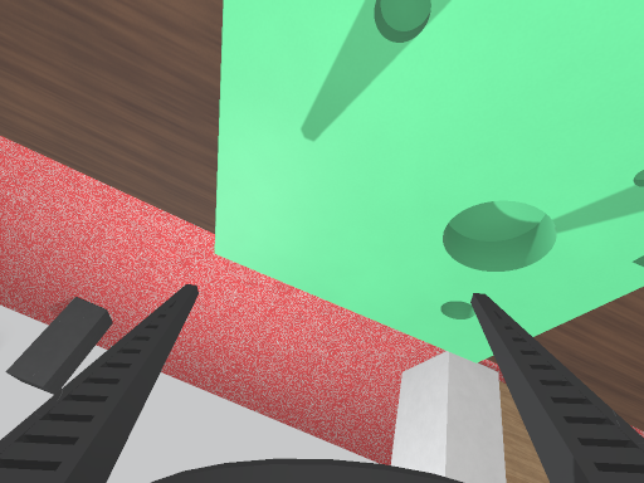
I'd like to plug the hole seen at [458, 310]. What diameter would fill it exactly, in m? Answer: about 0.016 m
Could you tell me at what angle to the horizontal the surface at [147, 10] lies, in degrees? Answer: about 0°
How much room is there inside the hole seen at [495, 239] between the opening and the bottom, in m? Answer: about 0.018 m
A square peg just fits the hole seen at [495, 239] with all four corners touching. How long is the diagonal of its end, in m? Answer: about 0.038 m
